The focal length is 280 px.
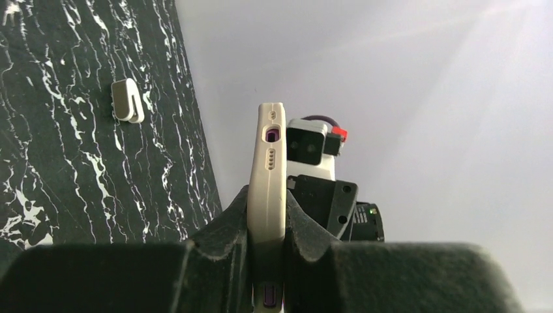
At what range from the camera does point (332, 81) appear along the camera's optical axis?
0.725 m

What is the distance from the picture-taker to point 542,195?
66.3cm

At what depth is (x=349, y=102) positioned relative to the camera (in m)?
0.723

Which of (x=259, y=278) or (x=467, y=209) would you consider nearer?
(x=259, y=278)

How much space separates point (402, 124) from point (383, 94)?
0.088 meters

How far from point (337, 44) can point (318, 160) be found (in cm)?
52.7

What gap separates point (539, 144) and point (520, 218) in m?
0.182

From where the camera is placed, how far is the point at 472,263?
0.033 meters

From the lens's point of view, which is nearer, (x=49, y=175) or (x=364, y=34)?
(x=49, y=175)

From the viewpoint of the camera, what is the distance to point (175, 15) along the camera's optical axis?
2.344ft

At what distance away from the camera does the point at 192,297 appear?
0.040m

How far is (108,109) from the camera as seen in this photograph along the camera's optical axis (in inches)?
16.02

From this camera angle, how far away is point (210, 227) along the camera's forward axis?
0.091m

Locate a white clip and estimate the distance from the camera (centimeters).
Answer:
[126, 100], 41.6 centimeters

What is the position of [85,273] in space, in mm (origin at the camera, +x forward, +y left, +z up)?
(32, 21, -13)

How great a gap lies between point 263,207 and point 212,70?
741 mm

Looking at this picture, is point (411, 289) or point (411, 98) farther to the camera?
point (411, 98)

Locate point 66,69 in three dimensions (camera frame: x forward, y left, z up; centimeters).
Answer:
(34.6, 25.6, 11.2)
